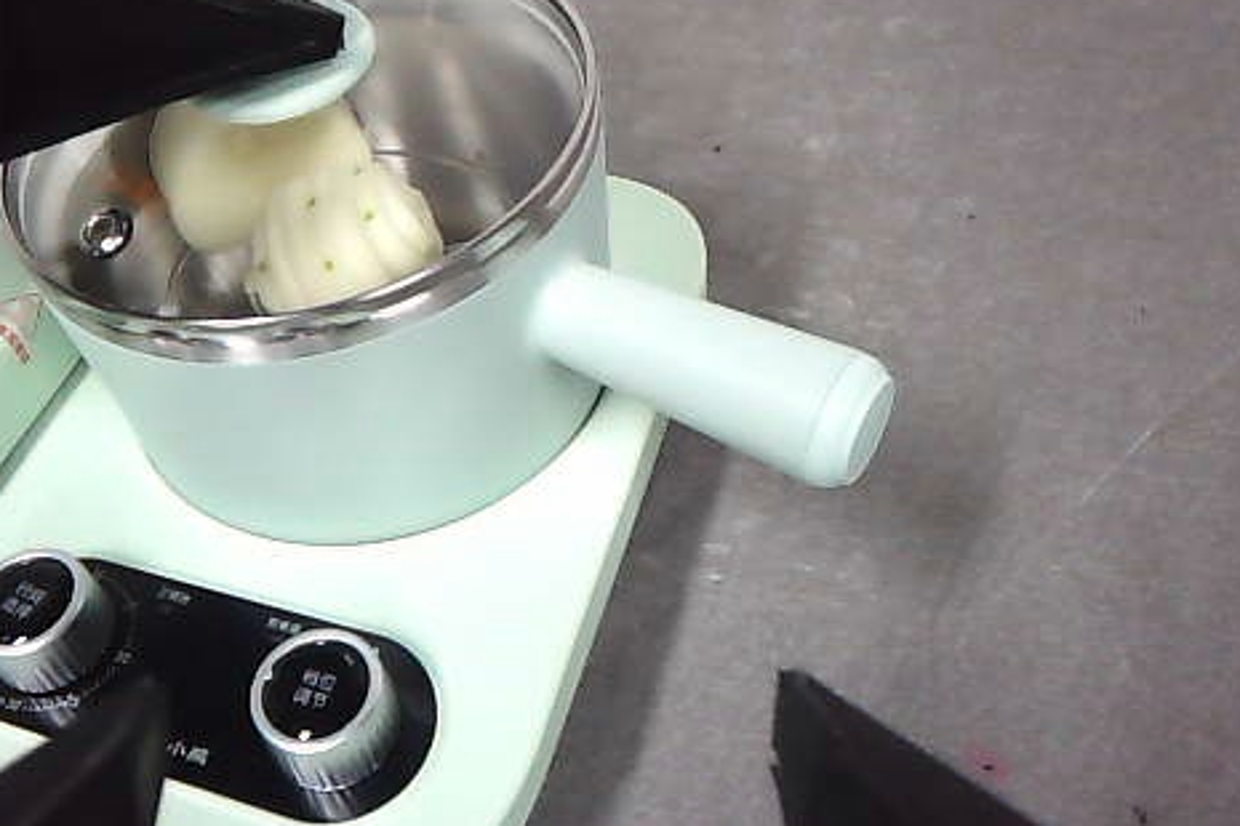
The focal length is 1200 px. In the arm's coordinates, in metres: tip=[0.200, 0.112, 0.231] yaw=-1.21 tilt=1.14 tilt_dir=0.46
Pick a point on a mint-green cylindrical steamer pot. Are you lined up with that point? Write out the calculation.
Mint-green cylindrical steamer pot: pixel (364, 369)
Spot straight below the gripper: below the picture
Gap right in the picture ≈ -0.042 m
Gap up in the picture ≈ 0.140 m
Picture right, in the arm's axes = (cos(yaw), sin(yaw)) = (cos(-1.21), sin(-1.21)) = (0.353, -0.936)
Picture up, in the arm's axes = (-sin(yaw), cos(yaw)) = (0.936, 0.353)
Move = gap right × picture right + gap up × picture up = -0.042 × (0.353, -0.936) + 0.140 × (0.936, 0.353) = (0.116, 0.089) m
New position = tip + move = (0.200, 0.112) + (0.116, 0.089) = (0.316, 0.201) m
Length of the move = √(0.116² + 0.089²) = 0.146 m
Lined up (within 0.02 m)? 0.146 ≥ 0.02, so no
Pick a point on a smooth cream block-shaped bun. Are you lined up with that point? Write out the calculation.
Smooth cream block-shaped bun: pixel (233, 163)
Spot straight below the gripper: below the picture
Gap right in the picture ≈ -0.084 m
Gap up in the picture ≈ 0.230 m
Picture right, in the arm's axes = (cos(yaw), sin(yaw)) = (cos(-1.21), sin(-1.21)) = (0.353, -0.936)
Picture up, in the arm's axes = (-sin(yaw), cos(yaw)) = (0.936, 0.353)
Move = gap right × picture right + gap up × picture up = -0.084 × (0.353, -0.936) + 0.230 × (0.936, 0.353) = (0.186, 0.160) m
New position = tip + move = (0.200, 0.112) + (0.186, 0.160) = (0.386, 0.272) m
Length of the move = √(0.186² + 0.160²) = 0.245 m
Lined up (within 0.02 m)? 0.245 ≥ 0.02, so no
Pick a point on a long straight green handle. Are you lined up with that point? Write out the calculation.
Long straight green handle: pixel (710, 369)
Spot straight below the gripper: below the picture
Gap right in the picture ≈ 0.038 m
Gap up in the picture ≈ 0.137 m
Picture right, in the arm's axes = (cos(yaw), sin(yaw)) = (cos(-1.21), sin(-1.21)) = (0.353, -0.936)
Picture up, in the arm's axes = (-sin(yaw), cos(yaw)) = (0.936, 0.353)
Move = gap right × picture right + gap up × picture up = 0.038 × (0.353, -0.936) + 0.137 × (0.936, 0.353) = (0.142, 0.013) m
New position = tip + move = (0.200, 0.112) + (0.142, 0.013) = (0.342, 0.125) m
Length of the move = √(0.142² + 0.013²) = 0.143 m
Lined up (within 0.02 m)? 0.143 ≥ 0.02, so no
